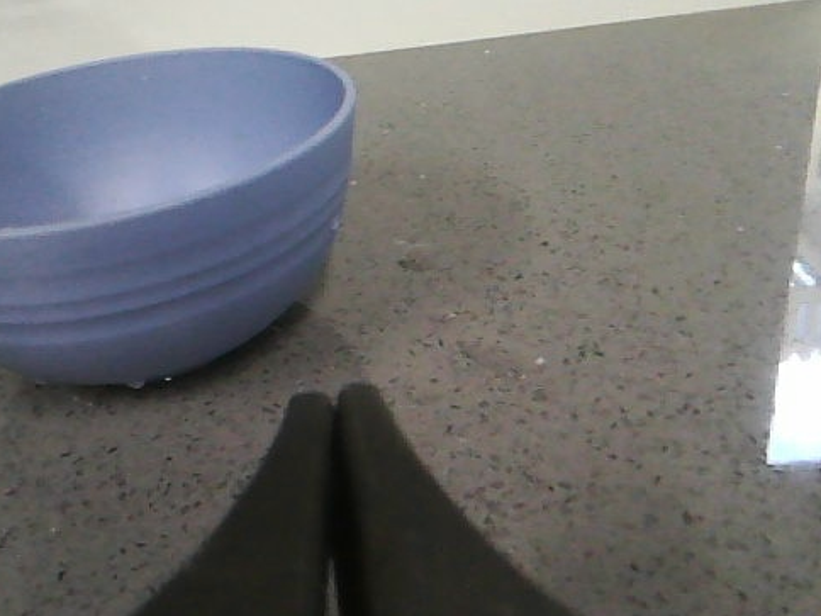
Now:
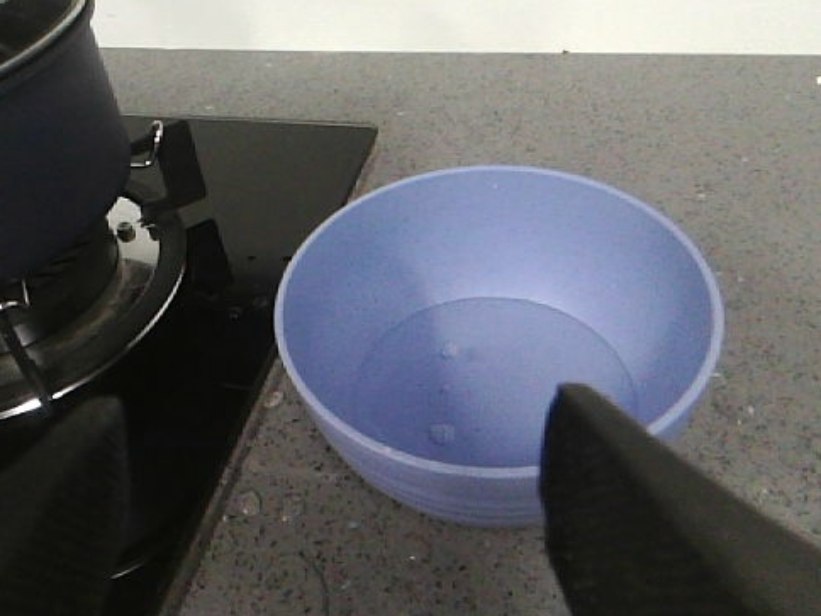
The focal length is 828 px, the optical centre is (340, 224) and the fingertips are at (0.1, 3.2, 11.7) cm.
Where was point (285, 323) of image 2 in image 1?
out of view
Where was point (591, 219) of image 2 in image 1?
[252, 93]
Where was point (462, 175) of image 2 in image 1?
[109, 67]
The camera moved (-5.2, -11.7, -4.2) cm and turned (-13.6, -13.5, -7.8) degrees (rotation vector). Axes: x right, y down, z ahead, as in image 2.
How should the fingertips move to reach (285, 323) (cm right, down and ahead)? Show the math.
Match in image 1: out of view, so can't triangulate
Depth ≈ 28.9 cm
Right of the camera = (x - centre x) × depth / focal length = (285 - 340) × 28.9 / 828 = -1.9 cm
Down from the camera = (y - centre y) × depth / focal length = (323 - 224) × 28.9 / 828 = 3.5 cm
Offset = (right, down, depth) - fingertips = (-1.9, 3.5, 28.9) - (0.1, 3.2, 11.7) = (-2.0, 0.3, 17.2) cm
Between the fingers? no
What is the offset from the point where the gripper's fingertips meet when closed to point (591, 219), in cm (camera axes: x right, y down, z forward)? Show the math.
Match in image 1: (252, 93)
Lens distortion: small
Without the rotation = (252, 93) rotated by (13.6, 13.5, 7.8) degrees = (483, -120)
Parallax in y = -120 - 219 = -339 px
Pixels from centre = -120 - 224 = -344 px
Depth = (focal length × move down - pixels from centre × move ahead) / parallax = (828 × (-11.7) - (-344) × (-4.2)) / (-339) = (-9687.6 - 1444.8) / (-339) = -11132.4 / (-339) = 32.8 cm
Right of the camera = (x - centre x) × depth / focal length = (591 - 340) × 32.8 / 828 = 9.9 cm
Down from the camera = (y - centre y) × depth / focal length = (219 - 224) × 32.8 / 828 = -0.2 cm
Offset = (right, down, depth) - fingertips = (9.9, -0.2, 32.8) - (0.1, 3.2, 11.7) = (9.8, -3.4, 21.1) cm
Between the fingers? no
